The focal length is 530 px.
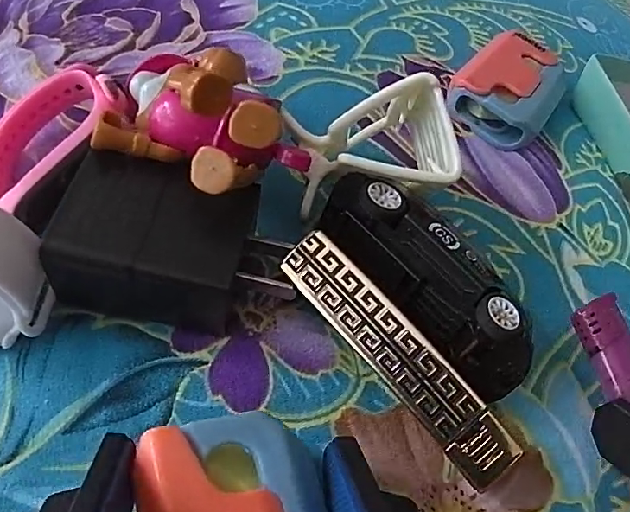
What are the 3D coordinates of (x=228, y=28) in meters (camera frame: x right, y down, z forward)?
(-0.036, -0.105, 0.226)

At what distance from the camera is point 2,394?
122 millimetres

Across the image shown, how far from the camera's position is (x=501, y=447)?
11.9cm

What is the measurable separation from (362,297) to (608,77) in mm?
171

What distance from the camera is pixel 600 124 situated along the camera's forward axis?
0.714 feet

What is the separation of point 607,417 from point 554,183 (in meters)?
0.107

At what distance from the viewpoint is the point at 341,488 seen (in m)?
0.097

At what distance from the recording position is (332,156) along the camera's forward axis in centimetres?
14.7

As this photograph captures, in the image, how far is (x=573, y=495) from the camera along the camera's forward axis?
0.134 m

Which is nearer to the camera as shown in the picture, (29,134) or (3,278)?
(3,278)

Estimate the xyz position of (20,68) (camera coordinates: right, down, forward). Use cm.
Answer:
(-12.4, -8.6, 19.6)

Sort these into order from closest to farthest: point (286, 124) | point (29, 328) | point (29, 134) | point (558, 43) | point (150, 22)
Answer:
point (29, 328), point (286, 124), point (29, 134), point (150, 22), point (558, 43)

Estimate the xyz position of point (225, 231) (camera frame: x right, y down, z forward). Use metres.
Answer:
(-0.022, -0.006, 0.134)

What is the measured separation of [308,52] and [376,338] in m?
0.143

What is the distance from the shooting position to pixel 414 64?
233mm

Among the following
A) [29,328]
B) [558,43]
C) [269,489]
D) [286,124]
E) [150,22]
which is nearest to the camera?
[269,489]

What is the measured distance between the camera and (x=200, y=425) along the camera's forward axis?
0.344 feet

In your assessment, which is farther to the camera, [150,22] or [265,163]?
[150,22]

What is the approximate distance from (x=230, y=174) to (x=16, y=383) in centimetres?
8.1

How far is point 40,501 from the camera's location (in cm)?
11.0

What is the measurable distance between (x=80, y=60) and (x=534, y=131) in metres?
0.193

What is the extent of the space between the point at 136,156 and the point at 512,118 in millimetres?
144
